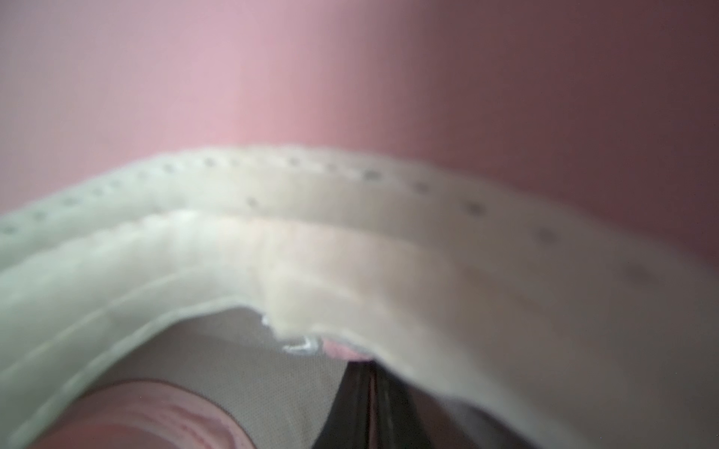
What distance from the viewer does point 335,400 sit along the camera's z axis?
0.068 meters

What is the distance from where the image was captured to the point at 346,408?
0.210ft

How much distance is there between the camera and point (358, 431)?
5.8 centimetres

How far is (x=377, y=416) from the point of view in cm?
6.6

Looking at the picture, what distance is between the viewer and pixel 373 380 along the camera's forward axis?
0.075 m

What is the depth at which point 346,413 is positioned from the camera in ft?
0.204

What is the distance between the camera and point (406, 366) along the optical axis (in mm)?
82
